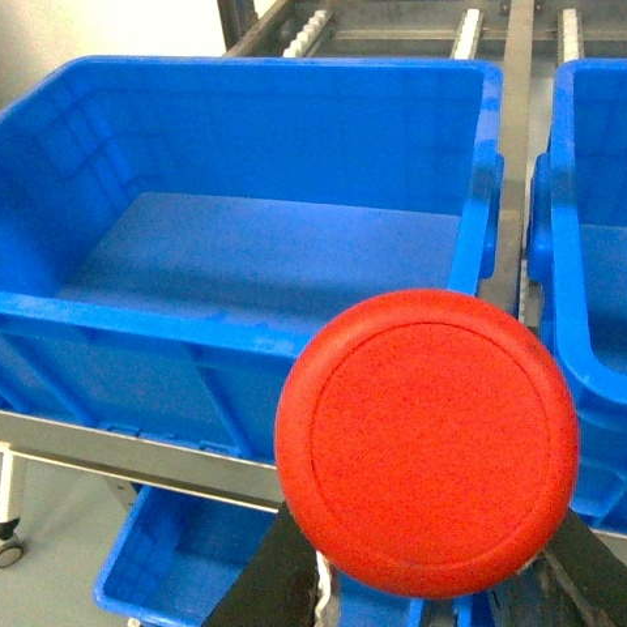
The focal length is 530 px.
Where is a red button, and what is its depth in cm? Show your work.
Location: (426, 443)
Edge pixels: (427, 289), (427, 597)
Span in the image = 597 − 289 = 308 px
Real span ≈ 3.8 cm
Distance = focal length × real span / span in the image = 530 × 3.8 / 308 = 6.5 cm
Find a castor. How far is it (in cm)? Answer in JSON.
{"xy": [3, 553], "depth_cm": 106.4}
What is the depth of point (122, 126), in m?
0.552
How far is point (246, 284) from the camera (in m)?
0.515
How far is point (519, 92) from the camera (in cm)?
70.0
